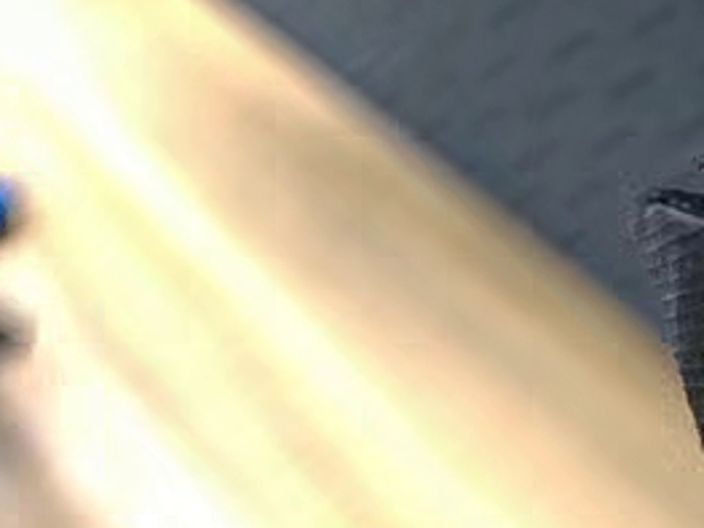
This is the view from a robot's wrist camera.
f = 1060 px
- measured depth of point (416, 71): 44 cm
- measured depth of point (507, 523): 34 cm
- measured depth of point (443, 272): 41 cm
